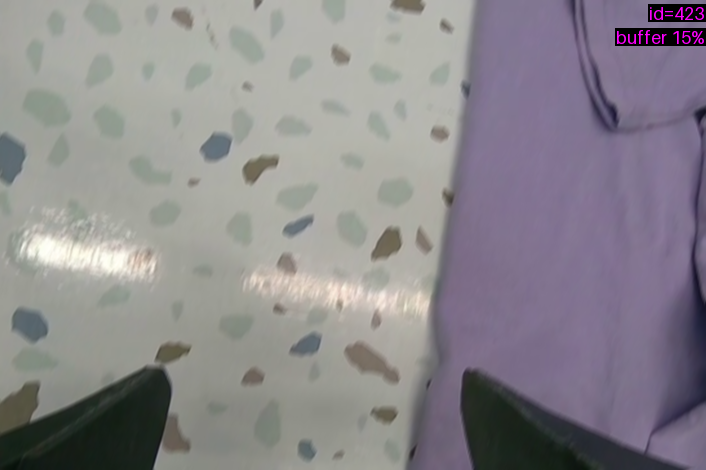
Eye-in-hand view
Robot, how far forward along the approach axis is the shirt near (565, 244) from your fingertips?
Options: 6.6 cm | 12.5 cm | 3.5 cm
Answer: 12.5 cm
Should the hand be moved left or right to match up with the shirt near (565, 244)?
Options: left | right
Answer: right
